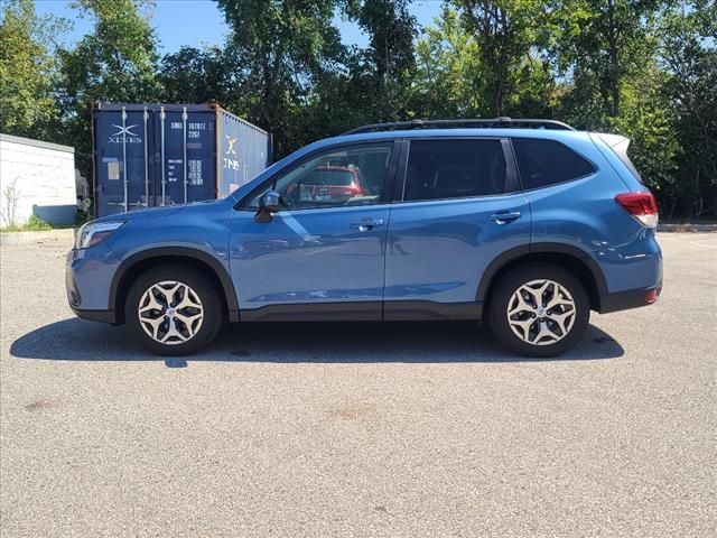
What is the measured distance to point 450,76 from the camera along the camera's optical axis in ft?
90.6

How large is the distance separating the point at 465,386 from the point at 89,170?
25564mm

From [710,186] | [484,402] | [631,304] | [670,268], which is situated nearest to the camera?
[484,402]

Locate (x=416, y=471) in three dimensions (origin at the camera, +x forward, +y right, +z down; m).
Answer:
(3.32, 0.30, 1.07)

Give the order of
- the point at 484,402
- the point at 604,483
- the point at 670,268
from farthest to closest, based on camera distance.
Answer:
the point at 670,268 > the point at 484,402 > the point at 604,483

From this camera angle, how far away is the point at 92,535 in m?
2.78

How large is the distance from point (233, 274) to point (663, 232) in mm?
18853

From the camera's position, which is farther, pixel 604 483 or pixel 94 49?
pixel 94 49

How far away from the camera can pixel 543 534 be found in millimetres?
2742

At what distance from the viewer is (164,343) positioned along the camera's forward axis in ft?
17.4

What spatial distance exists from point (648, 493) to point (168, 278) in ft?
12.6

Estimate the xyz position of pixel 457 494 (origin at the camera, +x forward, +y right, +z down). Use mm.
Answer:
(3082, 486, 1106)

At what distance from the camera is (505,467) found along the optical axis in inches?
132

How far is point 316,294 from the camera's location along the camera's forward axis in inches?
205

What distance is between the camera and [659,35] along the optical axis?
80.2ft

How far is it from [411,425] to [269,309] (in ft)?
5.95

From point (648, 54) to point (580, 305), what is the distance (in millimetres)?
23352

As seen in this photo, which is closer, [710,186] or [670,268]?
[670,268]

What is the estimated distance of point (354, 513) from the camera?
292cm

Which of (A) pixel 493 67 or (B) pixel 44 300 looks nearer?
(B) pixel 44 300

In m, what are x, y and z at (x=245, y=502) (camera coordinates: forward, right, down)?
(3.04, -0.54, 1.13)

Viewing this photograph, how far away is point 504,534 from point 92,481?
2082mm

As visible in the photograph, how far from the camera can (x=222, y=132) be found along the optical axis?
12883 mm
